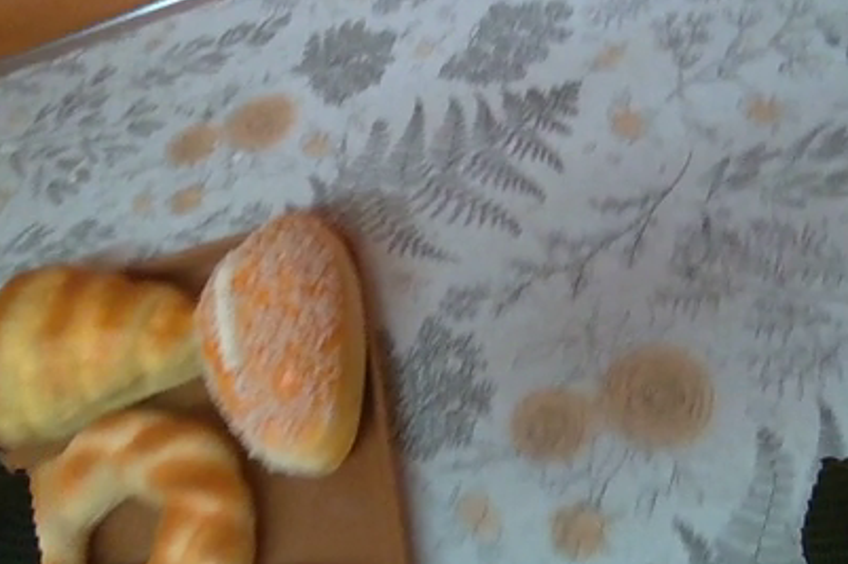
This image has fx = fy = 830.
Prompt: What's the round bun at [280, 309]'s width?
Response: 6.1 centimetres.

Prompt: Whats the length of the round bun at [280, 309]
Response: 9.7 centimetres.

Prompt: Tell me the distance from the viewpoint to the brown tray.
Response: 30.3 centimetres.

